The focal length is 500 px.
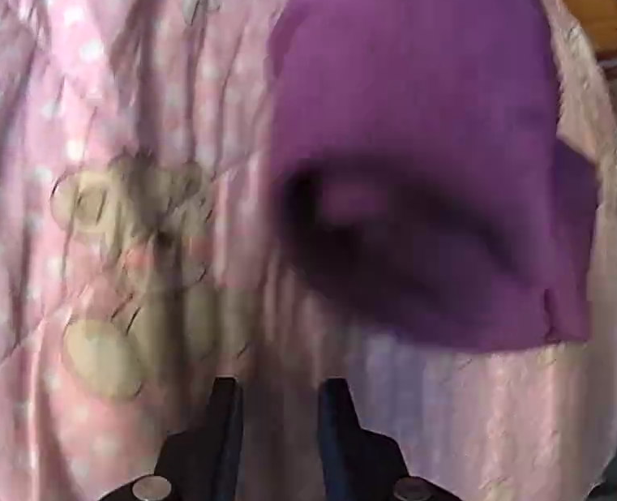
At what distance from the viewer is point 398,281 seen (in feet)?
0.593

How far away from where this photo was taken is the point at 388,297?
0.181m

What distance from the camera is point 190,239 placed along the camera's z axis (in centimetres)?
12.5

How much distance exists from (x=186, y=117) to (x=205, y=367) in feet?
0.217

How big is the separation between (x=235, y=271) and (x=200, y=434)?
5.2 centimetres

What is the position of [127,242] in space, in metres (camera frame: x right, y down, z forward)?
(-0.041, -0.002, 0.109)

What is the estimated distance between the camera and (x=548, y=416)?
0.372m

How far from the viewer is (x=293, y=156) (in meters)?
0.142

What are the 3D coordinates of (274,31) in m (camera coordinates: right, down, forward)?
(-0.011, -0.074, 0.157)

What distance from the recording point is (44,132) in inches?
3.78

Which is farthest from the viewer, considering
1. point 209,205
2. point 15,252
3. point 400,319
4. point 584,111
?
point 584,111

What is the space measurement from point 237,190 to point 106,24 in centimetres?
5.9

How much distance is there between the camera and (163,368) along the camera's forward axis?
4.43 inches

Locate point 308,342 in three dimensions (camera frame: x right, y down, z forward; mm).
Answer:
(0, 29, 154)

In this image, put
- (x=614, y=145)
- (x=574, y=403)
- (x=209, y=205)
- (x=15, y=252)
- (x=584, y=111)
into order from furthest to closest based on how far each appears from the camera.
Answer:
(x=614, y=145) → (x=584, y=111) → (x=574, y=403) → (x=209, y=205) → (x=15, y=252)

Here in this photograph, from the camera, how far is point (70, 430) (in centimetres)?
9.3

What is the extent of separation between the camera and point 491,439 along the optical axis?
10.52 inches

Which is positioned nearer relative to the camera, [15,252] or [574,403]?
[15,252]

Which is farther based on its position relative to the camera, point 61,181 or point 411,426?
point 411,426

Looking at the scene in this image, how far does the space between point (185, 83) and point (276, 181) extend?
3.9cm

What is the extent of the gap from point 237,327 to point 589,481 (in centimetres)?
67.8

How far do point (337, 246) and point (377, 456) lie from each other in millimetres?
83

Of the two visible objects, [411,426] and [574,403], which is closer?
[411,426]
